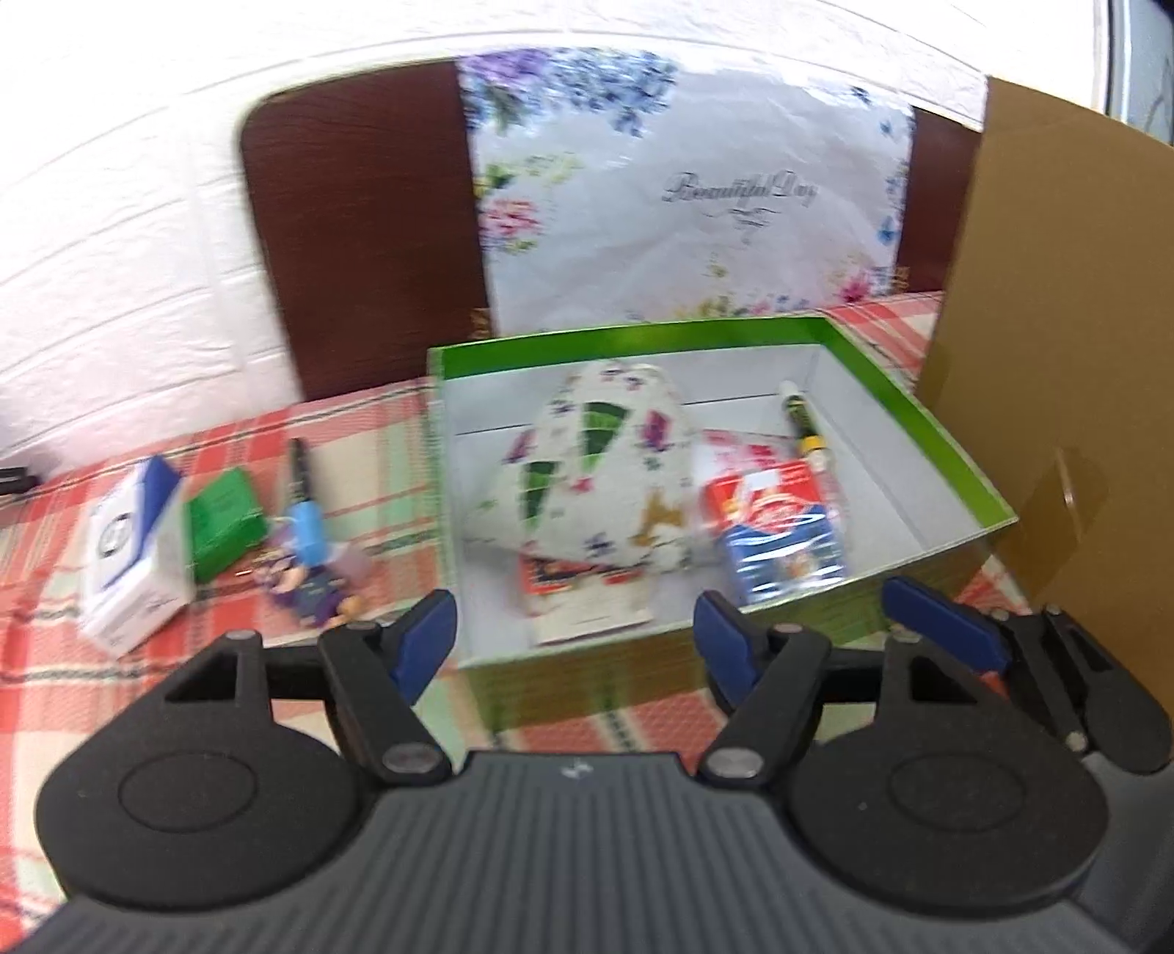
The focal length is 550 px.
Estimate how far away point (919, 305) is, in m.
0.533
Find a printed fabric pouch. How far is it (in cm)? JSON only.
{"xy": [593, 485], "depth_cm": 24.4}
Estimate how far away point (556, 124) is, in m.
0.343
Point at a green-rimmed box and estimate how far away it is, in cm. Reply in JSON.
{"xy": [923, 508], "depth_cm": 28.3}
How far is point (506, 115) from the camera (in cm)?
32.7
